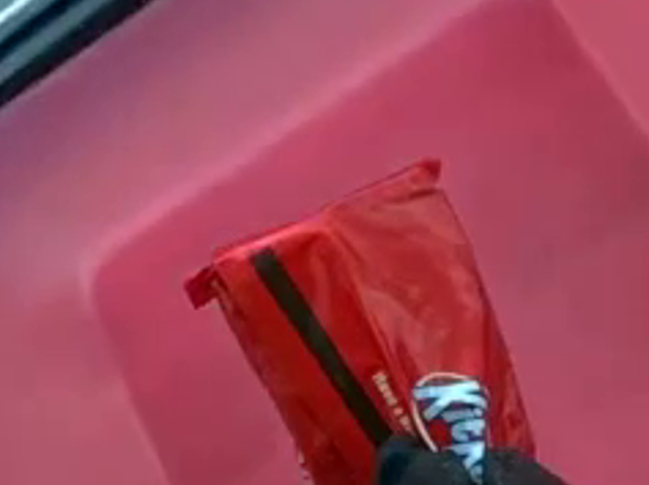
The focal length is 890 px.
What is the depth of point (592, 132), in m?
0.243
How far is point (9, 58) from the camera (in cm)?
28.5
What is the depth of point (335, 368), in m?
0.110
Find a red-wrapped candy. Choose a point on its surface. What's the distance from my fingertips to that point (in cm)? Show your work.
Where the fingertips would meet: pixel (476, 484), depth ≈ 11.0 cm
Red-wrapped candy: pixel (343, 335), depth ≈ 10.9 cm
Forward = object depth − fingertip depth = 10.9 − 11.0 = -0.1 cm
Right of the fingertips ≈ -1.6 cm
Down from the fingertips ≈ -1.8 cm
Total distance = √(forward² + right² + down²) = √((-0.1)² + (-1.6)² + (-1.8)²) = 2.4 cm
